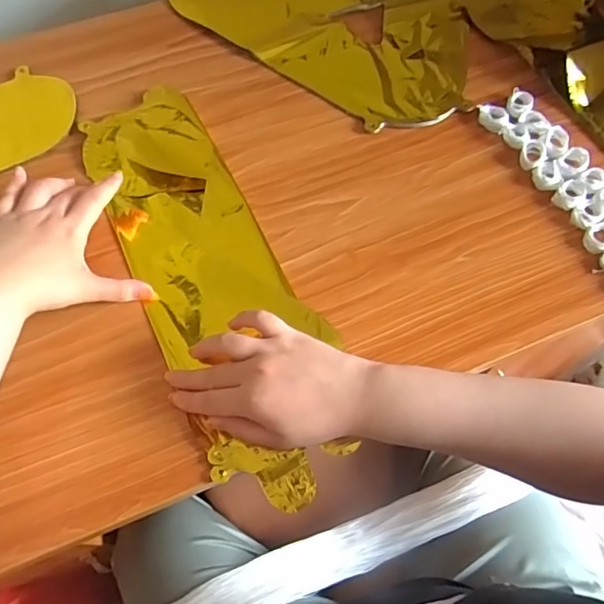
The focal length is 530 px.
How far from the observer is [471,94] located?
0.578 m

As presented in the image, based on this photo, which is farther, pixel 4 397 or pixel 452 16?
pixel 452 16

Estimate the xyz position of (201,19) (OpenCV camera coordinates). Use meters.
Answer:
(-0.117, -0.332, 0.634)

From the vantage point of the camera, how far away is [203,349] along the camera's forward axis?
421mm

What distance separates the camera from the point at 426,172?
21.25 inches

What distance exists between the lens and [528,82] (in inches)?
23.15

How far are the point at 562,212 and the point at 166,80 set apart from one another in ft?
1.438

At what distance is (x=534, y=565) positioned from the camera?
0.538m

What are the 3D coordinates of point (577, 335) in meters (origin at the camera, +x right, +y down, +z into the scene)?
(0.513, 0.062, 0.961)

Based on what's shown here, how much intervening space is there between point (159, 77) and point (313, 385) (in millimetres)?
403

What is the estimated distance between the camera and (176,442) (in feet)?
1.400

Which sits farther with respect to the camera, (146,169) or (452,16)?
(452,16)

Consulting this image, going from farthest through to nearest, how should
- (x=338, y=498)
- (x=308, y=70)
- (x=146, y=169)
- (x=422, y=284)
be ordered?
(x=338, y=498)
(x=308, y=70)
(x=146, y=169)
(x=422, y=284)

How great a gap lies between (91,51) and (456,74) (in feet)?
1.360

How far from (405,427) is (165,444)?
0.634 feet

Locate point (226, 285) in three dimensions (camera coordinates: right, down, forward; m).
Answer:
(-0.068, -0.015, 0.476)

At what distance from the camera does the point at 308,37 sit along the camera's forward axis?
61.2cm

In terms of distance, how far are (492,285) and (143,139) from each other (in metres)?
0.376

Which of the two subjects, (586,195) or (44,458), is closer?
(44,458)

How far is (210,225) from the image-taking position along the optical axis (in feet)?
1.660

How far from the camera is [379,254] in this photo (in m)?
0.501

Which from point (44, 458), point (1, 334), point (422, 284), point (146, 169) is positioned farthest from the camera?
point (146, 169)

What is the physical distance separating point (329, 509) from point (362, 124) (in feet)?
1.603
